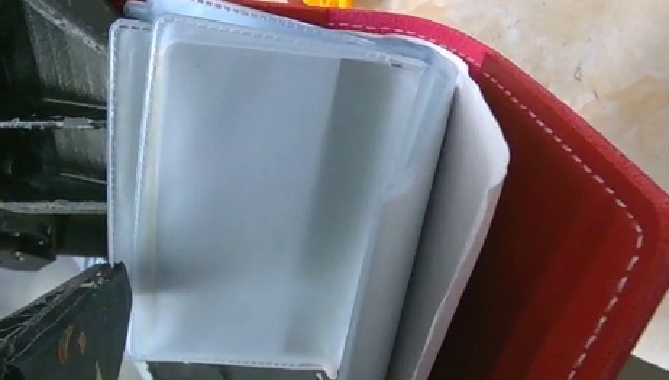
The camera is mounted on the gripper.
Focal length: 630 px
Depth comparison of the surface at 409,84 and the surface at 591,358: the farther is the surface at 409,84.
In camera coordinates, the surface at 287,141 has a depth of 5 inches.
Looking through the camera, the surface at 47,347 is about 4 inches away.
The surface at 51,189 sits 6 inches from the camera.
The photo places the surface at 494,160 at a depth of 3 inches.
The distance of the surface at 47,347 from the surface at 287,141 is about 2 inches.
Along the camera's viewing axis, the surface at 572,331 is 3 inches out.
